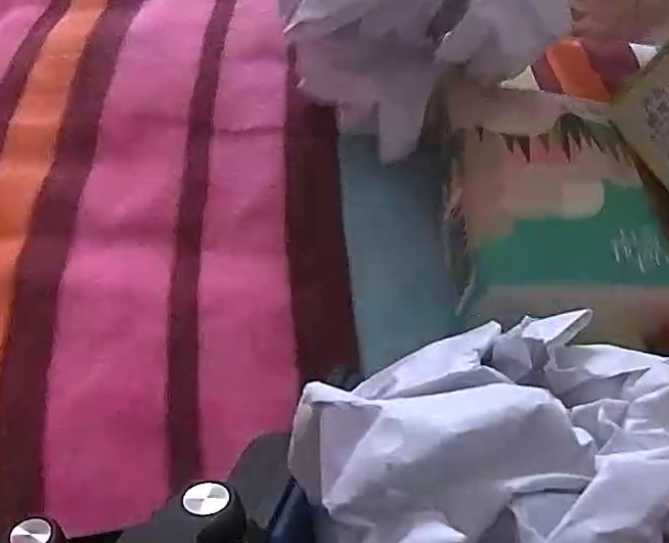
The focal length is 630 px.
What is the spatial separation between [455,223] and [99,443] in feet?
0.301

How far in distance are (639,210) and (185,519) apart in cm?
12.1

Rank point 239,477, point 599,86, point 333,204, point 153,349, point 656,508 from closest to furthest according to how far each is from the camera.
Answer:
point 656,508 < point 239,477 < point 153,349 < point 333,204 < point 599,86

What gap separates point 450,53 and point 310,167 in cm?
4.8

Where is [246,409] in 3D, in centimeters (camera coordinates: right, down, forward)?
(-1.8, 2.7, 12.3)

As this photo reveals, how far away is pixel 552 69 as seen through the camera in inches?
7.89

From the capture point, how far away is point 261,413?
123 mm

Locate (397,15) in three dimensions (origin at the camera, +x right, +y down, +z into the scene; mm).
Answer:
(12, -58, 134)

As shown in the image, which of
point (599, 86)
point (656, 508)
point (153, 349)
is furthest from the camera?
point (599, 86)

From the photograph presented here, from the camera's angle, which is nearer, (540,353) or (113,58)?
(540,353)

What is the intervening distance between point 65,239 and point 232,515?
0.086m

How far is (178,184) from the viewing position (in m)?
0.154

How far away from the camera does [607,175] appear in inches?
5.62

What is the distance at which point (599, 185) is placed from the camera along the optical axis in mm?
140

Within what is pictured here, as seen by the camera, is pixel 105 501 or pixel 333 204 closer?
pixel 105 501

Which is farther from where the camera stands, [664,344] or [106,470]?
[664,344]

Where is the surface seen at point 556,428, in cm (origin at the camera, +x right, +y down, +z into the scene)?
(3.0, 2.2, 8.2)

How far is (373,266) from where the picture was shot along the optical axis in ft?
0.481

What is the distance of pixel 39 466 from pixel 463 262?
0.100 metres

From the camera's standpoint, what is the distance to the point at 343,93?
151mm

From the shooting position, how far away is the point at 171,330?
131 millimetres

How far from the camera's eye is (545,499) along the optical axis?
0.078 meters
